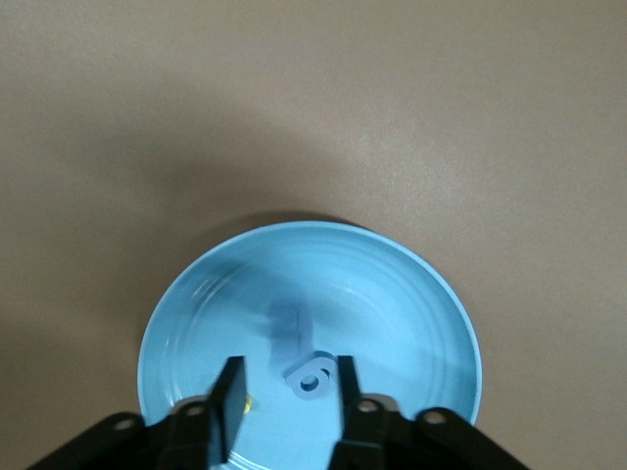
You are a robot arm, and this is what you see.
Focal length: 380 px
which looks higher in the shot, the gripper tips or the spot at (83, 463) The gripper tips
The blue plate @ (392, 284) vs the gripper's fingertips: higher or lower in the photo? Higher
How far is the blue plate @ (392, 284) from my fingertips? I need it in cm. Approx. 8.6 cm
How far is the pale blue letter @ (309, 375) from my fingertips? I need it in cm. Approx. 7.6 cm
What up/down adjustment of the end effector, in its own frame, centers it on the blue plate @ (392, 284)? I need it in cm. Up: 2.5 cm
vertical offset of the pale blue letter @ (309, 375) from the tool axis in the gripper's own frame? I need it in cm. Down: 3.5 cm
